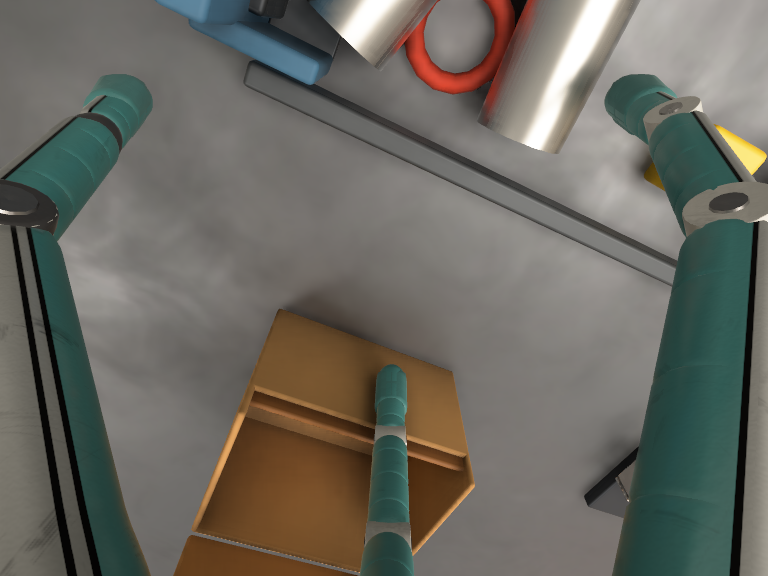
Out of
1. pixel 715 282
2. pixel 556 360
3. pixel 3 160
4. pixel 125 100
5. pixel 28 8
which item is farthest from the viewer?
pixel 556 360

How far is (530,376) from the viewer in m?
0.268

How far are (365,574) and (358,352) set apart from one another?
0.423 feet

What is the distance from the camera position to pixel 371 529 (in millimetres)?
139

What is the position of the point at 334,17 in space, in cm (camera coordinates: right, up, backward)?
(-1.6, 8.8, -14.3)

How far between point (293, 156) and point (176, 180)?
0.057 metres

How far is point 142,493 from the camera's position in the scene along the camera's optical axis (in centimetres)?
32.6

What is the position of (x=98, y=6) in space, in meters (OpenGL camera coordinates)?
(-0.112, 0.110, -0.172)

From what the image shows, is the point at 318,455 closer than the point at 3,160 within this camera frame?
No

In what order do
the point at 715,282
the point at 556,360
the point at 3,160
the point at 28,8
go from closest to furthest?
1. the point at 715,282
2. the point at 28,8
3. the point at 3,160
4. the point at 556,360

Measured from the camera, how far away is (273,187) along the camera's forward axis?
0.209 m

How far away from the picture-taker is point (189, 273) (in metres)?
0.232

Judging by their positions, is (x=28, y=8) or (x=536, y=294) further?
(x=536, y=294)

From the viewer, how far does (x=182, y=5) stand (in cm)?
11.1

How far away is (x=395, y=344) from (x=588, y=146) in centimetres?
14.1

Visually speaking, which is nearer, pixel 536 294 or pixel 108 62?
pixel 108 62

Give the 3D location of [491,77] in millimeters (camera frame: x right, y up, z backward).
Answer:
(44, 85, -178)

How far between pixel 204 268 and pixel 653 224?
229mm

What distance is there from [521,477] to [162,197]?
0.292 metres

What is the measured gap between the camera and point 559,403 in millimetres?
279

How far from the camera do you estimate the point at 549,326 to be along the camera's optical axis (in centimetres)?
24.9

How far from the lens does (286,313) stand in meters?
0.241

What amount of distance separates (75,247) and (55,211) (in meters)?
0.176
